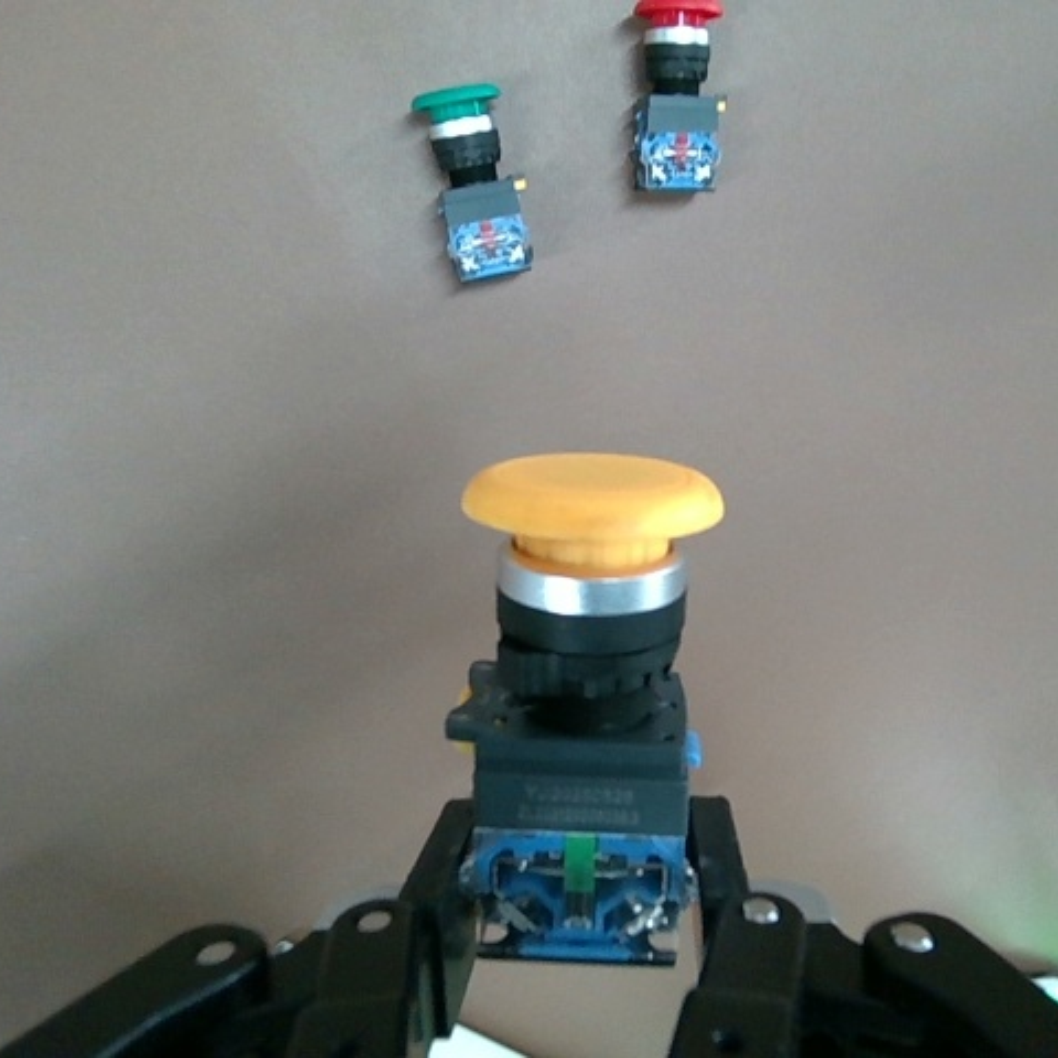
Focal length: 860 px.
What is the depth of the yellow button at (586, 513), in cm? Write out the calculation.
Actual size ≈ 4.0 cm
Edge pixels: (466, 513), (721, 513)
Apparent size = 721 - 466 = 255 px
Depth = focal length * actual size / apparent size = 860 * 4.0 / 255 = 13.5 cm
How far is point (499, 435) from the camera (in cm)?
42.6
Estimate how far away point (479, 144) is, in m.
0.36
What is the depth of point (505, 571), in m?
0.13
